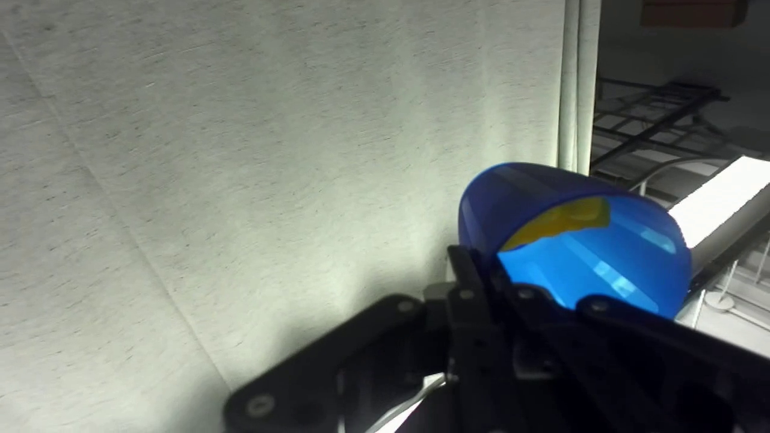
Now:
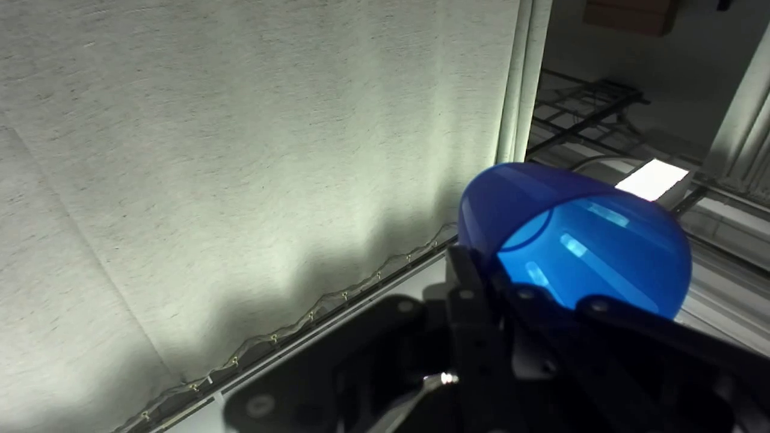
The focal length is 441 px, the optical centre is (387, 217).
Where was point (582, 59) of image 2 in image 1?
[645, 63]
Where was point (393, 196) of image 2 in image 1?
[450, 214]
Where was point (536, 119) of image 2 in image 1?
[601, 129]
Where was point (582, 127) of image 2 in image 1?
[653, 132]
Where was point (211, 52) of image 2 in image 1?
[259, 82]
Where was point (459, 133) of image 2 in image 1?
[514, 144]
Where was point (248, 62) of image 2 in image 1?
[294, 89]
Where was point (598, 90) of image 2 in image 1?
[667, 93]
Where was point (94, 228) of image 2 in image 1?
[161, 258]
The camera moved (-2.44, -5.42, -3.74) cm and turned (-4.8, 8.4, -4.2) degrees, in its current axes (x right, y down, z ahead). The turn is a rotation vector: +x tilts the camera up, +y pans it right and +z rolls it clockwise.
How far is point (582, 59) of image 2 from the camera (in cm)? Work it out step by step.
Same point in image 1: (645, 63)
Lens distortion: small
With the camera's turn undone = (645, 63) rotated by (4.8, -8.4, 4.2) degrees = (582, 50)
Shift in y = 50 − 59 = -9 px, too small to triangulate
Depth by eye ≈ 335.5 cm
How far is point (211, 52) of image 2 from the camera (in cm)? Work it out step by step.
Same point in image 1: (259, 82)
Lens distortion: small
With the camera's turn undone = (259, 82) rotated by (4.8, -8.4, 4.2) degrees = (193, 19)
Shift in y = 19 − 52 = -33 px
Pixels from centre = 19 − 217 = -198 px
Depth = (focal length × move down − pixels from centre × move ahead) / shift = (441 × (-5.42) − (-198) × (-3.74)) / (-33) = (-2390.22 − 740.52) / (-33) = -3130.74 / (-33) = 94.9 cm
